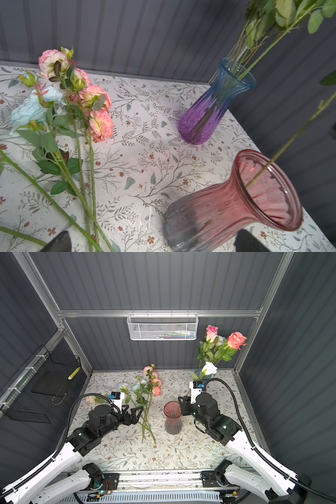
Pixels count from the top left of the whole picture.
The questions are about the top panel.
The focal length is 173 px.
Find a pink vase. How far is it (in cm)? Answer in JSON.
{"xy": [226, 213], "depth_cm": 23.1}
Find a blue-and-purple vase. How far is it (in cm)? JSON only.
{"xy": [207, 115], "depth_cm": 46.6}
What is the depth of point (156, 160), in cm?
44.7
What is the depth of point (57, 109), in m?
0.40
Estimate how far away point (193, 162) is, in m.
0.49
